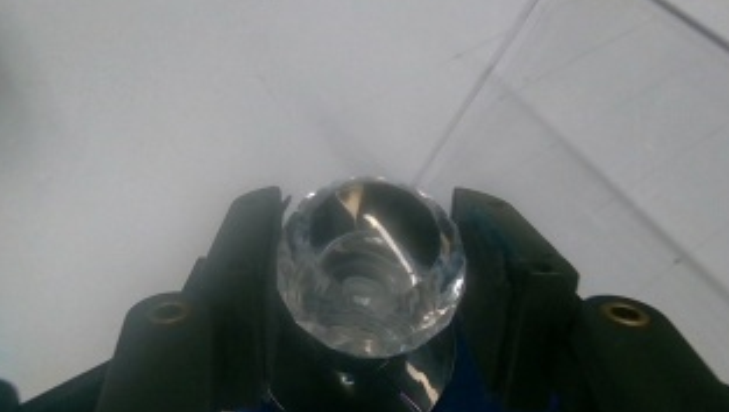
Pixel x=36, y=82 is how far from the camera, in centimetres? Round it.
21 cm

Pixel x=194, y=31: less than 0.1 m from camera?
no

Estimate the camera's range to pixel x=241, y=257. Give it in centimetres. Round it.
8 cm

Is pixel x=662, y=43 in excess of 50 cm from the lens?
no

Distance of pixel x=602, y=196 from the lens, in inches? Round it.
8 in

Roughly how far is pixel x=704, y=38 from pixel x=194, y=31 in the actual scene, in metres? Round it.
0.24 m

